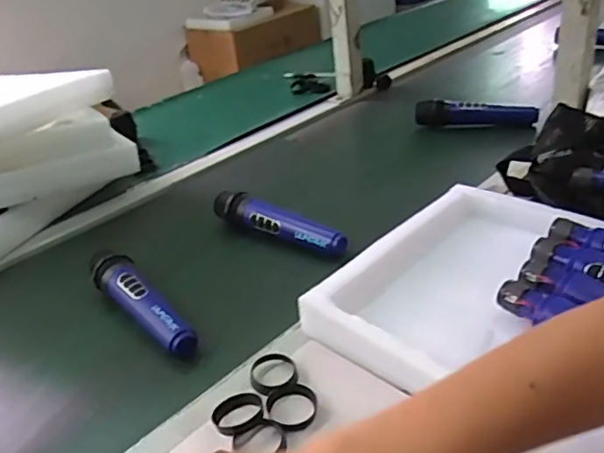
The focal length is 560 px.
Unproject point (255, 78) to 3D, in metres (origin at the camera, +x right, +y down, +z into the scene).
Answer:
(-0.112, -0.354, 1.331)

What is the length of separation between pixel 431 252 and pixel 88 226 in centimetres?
50.7

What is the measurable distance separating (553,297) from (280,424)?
10.22 inches

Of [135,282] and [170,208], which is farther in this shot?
[170,208]

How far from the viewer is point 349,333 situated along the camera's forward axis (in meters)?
0.50

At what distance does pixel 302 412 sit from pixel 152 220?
49.1cm

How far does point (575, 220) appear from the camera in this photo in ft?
1.94

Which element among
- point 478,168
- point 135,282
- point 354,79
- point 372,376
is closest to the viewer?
point 372,376

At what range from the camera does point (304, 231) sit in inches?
27.17

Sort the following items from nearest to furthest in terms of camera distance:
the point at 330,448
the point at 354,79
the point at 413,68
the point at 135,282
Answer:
the point at 330,448
the point at 135,282
the point at 354,79
the point at 413,68

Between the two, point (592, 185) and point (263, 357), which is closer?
point (263, 357)

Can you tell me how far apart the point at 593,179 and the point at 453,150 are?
1.237ft

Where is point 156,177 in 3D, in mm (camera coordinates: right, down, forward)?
(-244, -83, 935)

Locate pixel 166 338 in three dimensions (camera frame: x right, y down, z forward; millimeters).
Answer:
(-134, 111, 553)

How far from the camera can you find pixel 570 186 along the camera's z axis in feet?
2.22

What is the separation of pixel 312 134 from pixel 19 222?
515 millimetres

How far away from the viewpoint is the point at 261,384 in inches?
19.43

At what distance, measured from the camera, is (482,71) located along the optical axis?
1.29 metres

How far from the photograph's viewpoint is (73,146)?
2.593ft

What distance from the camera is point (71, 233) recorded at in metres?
0.82

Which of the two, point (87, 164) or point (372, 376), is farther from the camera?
point (87, 164)

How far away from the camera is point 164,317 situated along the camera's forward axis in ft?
1.86

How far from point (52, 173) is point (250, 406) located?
0.49 meters
